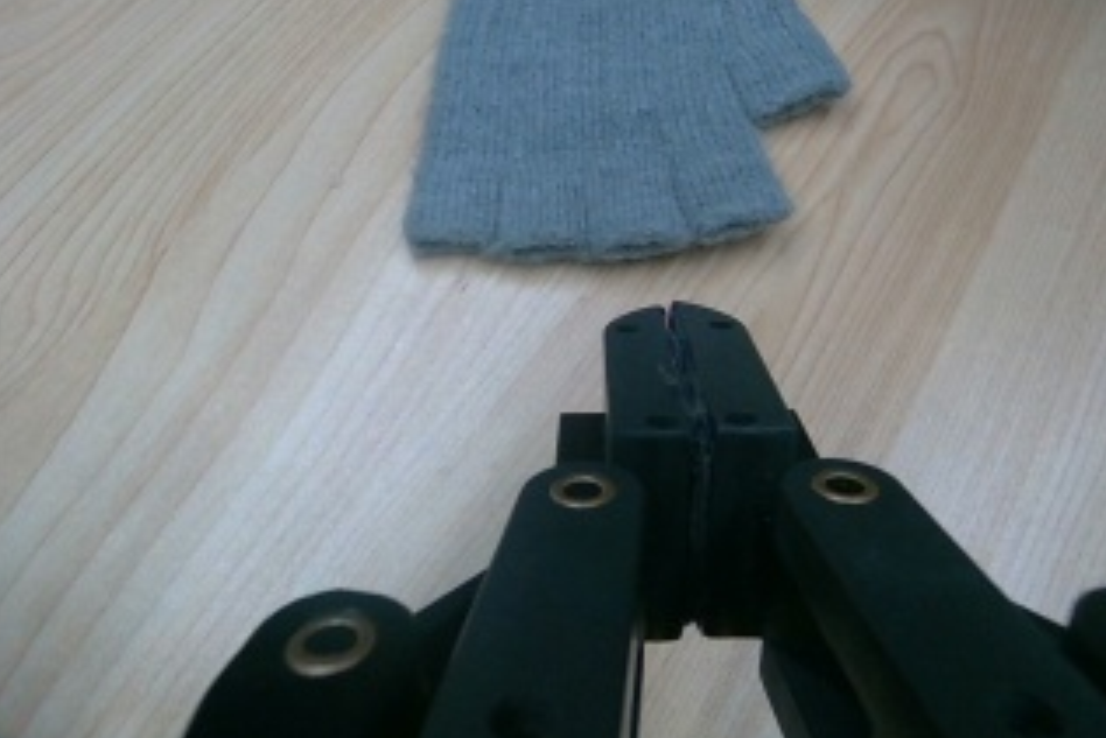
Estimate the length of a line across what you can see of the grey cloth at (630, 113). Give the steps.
Actual span ≈ 9.5 cm
Edge pixels: (432, 113), (792, 113)
Span in pixels = 792 − 432 = 360 px
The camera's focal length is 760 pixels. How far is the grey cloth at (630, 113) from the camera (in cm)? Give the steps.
Depth = focal length × actual span ÷ span in pixels = 760 × 9.5 ÷ 360 = 20.1 cm
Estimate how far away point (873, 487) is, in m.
0.08
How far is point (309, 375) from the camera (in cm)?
17.4
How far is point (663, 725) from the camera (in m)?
0.14
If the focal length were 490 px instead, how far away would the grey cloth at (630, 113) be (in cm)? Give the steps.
Depth = focal length × actual span ÷ span in pixels = 490 × 9.5 ÷ 360 = 12.9 cm
